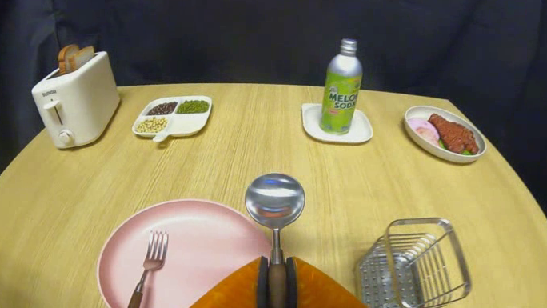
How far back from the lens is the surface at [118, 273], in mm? ~227 millimetres.
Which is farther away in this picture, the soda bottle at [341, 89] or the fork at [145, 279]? The soda bottle.
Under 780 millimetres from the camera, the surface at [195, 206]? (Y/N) Y.
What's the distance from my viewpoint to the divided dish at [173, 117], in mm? ~506 millimetres.
